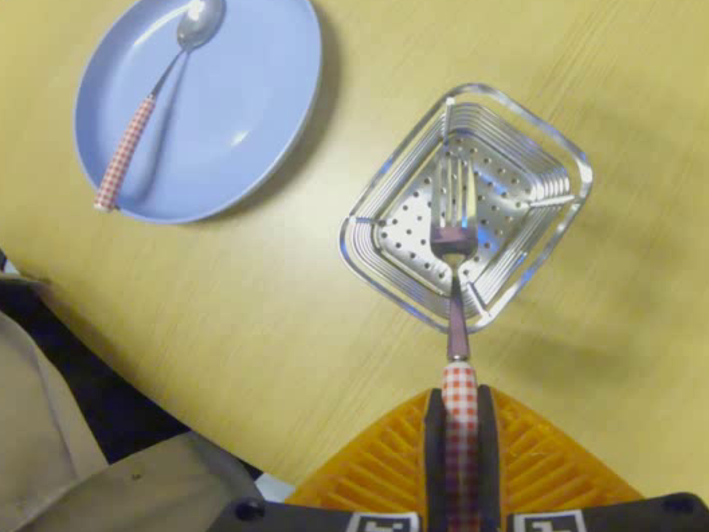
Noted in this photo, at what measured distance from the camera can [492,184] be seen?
25.6cm

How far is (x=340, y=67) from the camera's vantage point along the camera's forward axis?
0.281 metres

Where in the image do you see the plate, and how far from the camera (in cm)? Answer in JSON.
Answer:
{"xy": [227, 112], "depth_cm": 29.2}

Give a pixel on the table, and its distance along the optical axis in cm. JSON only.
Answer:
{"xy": [404, 58], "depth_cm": 27.3}

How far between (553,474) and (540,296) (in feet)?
0.668

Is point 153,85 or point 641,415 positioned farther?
point 153,85

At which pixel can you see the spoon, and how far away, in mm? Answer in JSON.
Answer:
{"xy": [203, 18], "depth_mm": 279}

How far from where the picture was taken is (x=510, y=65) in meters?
0.260

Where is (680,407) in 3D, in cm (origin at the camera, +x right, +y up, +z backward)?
(24.4, -14.0, -26.1)

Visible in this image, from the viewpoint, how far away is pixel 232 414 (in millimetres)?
329

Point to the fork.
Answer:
[454, 258]

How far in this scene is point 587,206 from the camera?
10.26 inches

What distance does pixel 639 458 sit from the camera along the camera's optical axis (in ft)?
0.891

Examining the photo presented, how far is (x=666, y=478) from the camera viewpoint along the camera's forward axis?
0.883 ft

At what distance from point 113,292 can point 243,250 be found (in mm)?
141

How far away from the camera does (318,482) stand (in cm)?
9.6

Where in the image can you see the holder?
[467, 202]

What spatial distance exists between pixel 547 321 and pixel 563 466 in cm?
20.0

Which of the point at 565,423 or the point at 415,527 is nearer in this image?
the point at 415,527

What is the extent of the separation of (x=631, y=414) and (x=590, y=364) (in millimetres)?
66

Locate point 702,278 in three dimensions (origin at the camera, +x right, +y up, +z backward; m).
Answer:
(0.249, -0.018, -0.248)

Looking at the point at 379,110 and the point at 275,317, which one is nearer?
the point at 379,110
